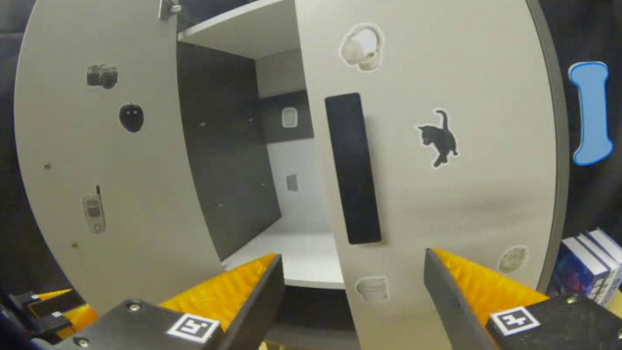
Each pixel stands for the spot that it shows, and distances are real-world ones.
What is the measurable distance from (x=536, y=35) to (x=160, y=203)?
0.572 m

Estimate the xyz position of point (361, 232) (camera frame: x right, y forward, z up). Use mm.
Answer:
(51, 279, -69)

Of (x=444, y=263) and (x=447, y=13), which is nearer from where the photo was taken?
(x=444, y=263)

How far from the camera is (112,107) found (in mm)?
306

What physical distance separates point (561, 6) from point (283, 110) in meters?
0.811

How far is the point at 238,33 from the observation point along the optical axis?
0.440 meters

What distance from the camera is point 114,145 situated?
0.315m

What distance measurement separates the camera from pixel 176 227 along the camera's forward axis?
42.7 centimetres

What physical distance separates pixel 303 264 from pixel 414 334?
0.845 ft

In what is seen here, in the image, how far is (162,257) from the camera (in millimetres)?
387

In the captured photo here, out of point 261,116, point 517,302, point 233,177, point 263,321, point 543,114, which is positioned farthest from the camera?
point 261,116

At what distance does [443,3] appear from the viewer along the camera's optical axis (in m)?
0.208

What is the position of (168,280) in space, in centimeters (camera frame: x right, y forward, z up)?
(-24.3, 38.7, -20.7)

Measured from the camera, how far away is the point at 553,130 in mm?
203

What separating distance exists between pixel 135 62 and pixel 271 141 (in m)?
0.436

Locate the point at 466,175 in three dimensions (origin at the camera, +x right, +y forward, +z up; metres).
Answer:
(0.158, 0.250, -0.004)

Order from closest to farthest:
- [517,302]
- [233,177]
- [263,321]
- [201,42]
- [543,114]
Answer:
[517,302] → [263,321] → [543,114] → [201,42] → [233,177]

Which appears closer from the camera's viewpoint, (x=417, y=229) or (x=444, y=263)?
(x=444, y=263)

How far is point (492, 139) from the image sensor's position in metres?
0.231

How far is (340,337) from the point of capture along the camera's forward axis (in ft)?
1.683

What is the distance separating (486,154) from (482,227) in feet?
0.312

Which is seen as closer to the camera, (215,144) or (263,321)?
(263,321)
